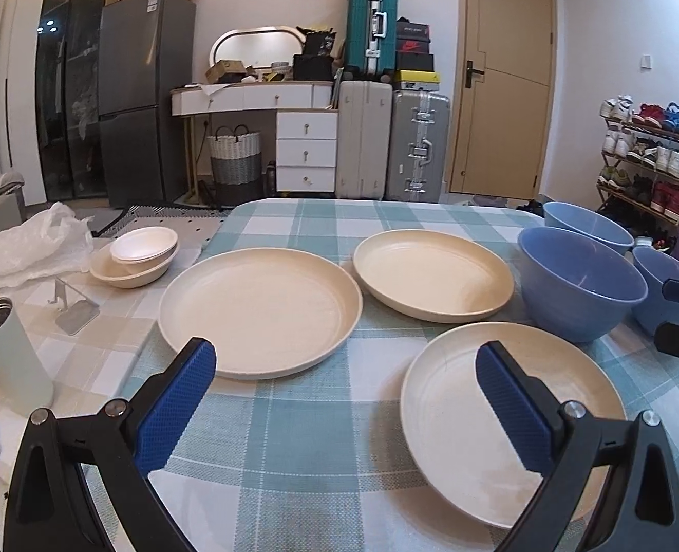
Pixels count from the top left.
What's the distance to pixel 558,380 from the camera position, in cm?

26.0 cm

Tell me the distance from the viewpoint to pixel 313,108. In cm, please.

197.5 cm

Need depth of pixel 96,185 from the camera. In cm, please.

228.1 cm

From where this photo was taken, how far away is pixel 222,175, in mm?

2205 mm

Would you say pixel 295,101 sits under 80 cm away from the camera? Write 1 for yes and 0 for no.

0

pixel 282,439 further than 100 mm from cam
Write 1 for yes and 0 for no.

1

